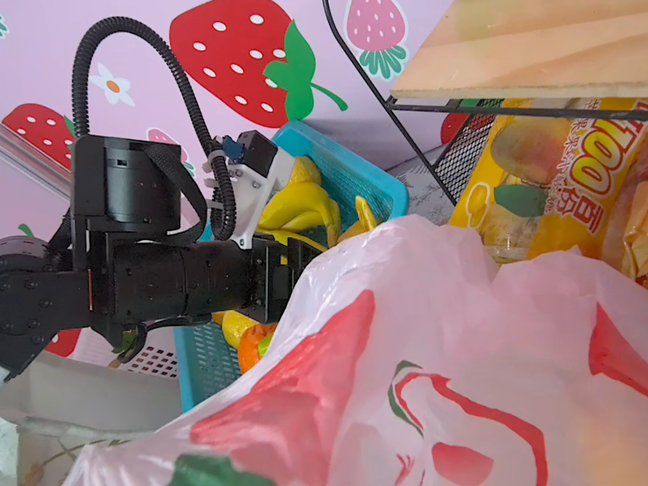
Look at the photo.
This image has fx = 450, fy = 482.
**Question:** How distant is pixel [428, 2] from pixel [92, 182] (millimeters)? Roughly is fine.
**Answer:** That's roughly 347mm.

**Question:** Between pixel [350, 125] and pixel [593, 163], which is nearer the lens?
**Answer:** Pixel [593, 163] is closest.

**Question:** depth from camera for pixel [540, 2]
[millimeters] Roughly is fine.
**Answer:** 240mm or so.

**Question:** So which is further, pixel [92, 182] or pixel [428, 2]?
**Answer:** Pixel [428, 2], it's more distant.

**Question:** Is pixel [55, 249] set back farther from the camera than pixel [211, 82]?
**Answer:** No

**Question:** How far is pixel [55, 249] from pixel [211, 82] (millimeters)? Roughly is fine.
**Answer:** 391mm or so.

